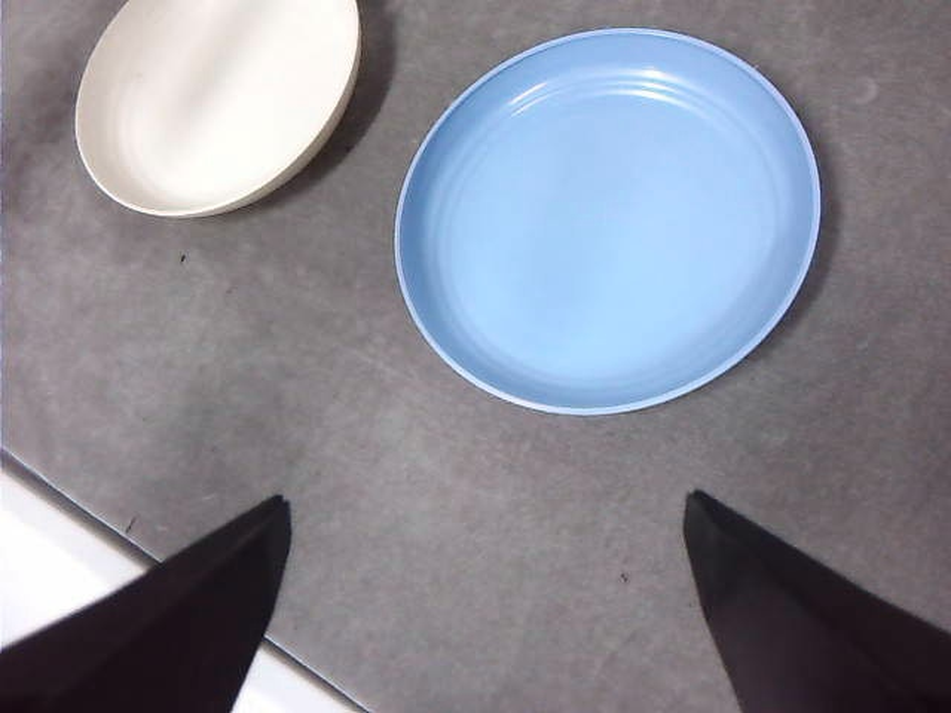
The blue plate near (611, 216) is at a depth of 33.8 centimetres.
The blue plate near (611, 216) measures 20.0 centimetres across.
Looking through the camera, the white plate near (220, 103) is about 41.7 centimetres away.
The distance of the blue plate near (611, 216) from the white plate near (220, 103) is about 25.6 centimetres.
